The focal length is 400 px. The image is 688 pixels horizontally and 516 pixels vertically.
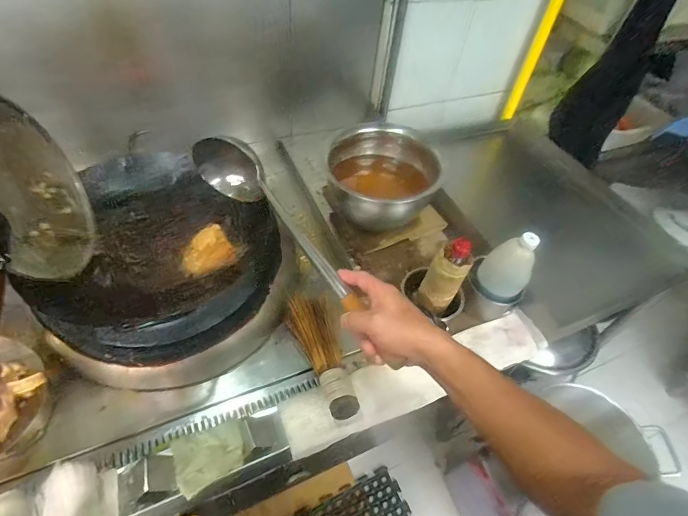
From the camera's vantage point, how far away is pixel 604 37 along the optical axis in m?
1.16

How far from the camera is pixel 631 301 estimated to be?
1.47m

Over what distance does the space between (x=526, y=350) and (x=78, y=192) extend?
0.92m

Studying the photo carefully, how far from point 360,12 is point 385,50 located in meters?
0.17

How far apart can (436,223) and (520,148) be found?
0.70 m

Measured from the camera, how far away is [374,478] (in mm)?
1235

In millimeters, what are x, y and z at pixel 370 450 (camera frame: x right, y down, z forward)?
(89, 637, 1307)

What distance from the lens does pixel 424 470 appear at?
50.26 inches

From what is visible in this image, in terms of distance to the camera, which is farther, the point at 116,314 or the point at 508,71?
the point at 508,71

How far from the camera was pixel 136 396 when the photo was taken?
73.0cm

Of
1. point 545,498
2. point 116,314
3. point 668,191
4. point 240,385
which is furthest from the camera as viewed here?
point 668,191

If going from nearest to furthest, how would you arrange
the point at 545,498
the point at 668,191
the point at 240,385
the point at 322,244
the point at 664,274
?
the point at 545,498 < the point at 240,385 < the point at 322,244 < the point at 664,274 < the point at 668,191

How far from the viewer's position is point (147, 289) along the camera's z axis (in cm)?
68.4

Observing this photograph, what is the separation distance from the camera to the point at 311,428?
668 mm

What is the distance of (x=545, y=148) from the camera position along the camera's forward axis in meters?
1.33

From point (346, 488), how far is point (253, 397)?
621 mm

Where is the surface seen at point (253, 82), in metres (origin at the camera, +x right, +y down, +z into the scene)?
(-0.227, -0.442, 0.996)

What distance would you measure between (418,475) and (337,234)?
2.807 feet

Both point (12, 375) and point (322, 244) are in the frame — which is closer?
point (12, 375)

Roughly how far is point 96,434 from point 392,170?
82.7 centimetres

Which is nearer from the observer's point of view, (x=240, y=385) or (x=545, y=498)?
(x=545, y=498)

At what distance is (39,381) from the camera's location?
66.1cm

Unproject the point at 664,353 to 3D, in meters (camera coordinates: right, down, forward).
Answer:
(1.223, 0.366, 1.510)
